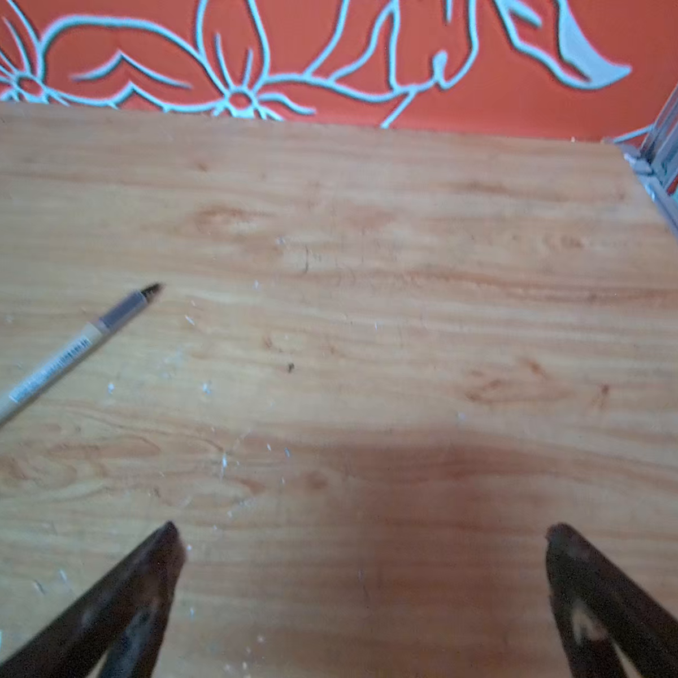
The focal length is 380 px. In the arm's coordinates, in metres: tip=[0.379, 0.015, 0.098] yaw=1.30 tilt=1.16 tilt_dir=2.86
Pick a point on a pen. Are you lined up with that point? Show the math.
Pen: at (105, 326)
Spot straight below the gripper: (356, 594)
Error right in the picture: about -0.149 m
Error up in the picture: about 0.125 m
Picture right, in the arm's axes = (cos(yaw), sin(yaw)) = (cos(1.30), sin(1.30)) = (0.267, 0.964)
Picture up, in the arm's axes = (-sin(yaw), cos(yaw)) = (-0.964, 0.267)
Move = error right * picture right + error up * picture up = -0.149 * (0.267, 0.964) + 0.125 * (-0.964, 0.267) = (-0.160, -0.110) m
Goal = tip + move = (0.379, 0.015) + (-0.160, -0.110) = (0.219, -0.095) m
Length of the move = sqrt((-0.160)^2 + (-0.110)^2) = 0.194 m
Lined up (within 0.02 m)? 0.194 >= 0.02, so no
